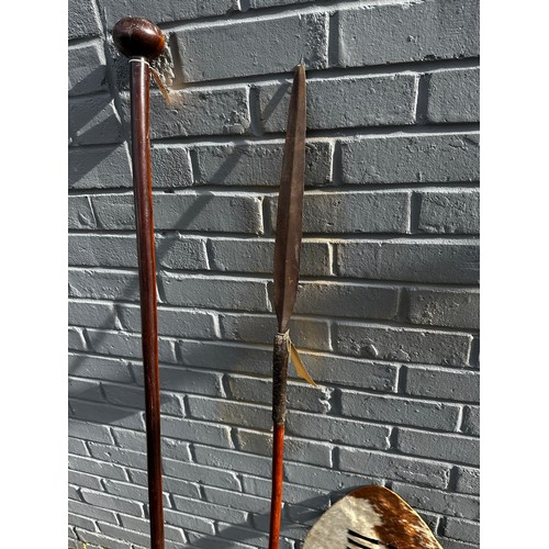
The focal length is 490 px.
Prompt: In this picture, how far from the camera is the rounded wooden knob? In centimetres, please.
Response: 55.9 centimeters.

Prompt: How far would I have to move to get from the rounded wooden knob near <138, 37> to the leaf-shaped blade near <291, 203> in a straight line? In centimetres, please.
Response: 25.6 centimeters.

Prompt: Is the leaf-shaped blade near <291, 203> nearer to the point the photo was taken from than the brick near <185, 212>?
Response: Yes.

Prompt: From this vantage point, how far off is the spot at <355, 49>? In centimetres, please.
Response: 57.1 centimeters.

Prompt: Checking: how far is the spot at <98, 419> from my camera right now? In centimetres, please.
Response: 85.6 centimeters.

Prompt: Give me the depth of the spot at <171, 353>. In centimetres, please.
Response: 76.0 centimeters.

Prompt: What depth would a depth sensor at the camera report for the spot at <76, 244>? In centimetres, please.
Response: 74.9 centimeters.

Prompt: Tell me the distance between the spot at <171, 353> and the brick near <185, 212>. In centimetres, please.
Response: 22.5 centimeters.

